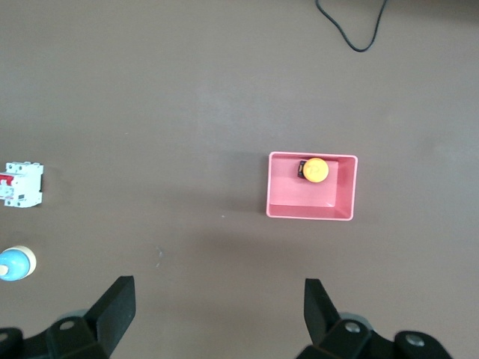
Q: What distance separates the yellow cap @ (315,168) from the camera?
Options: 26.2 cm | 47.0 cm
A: 47.0 cm
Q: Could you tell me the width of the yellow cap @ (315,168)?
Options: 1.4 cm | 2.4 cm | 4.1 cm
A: 4.1 cm
